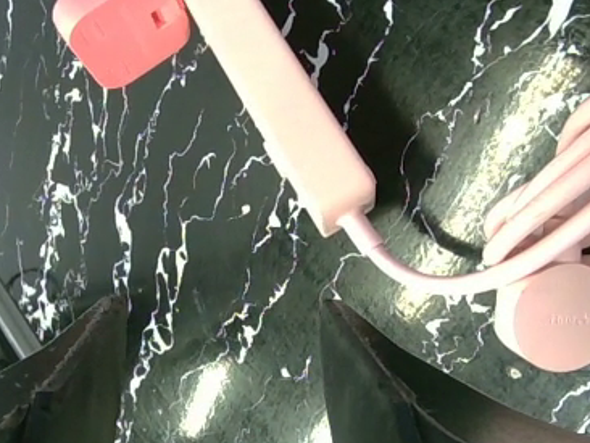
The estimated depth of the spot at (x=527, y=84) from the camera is 0.236 metres.
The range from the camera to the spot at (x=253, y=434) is 0.365 metres.
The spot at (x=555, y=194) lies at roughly 0.196 metres from the camera.
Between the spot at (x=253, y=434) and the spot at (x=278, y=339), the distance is 0.067 metres.
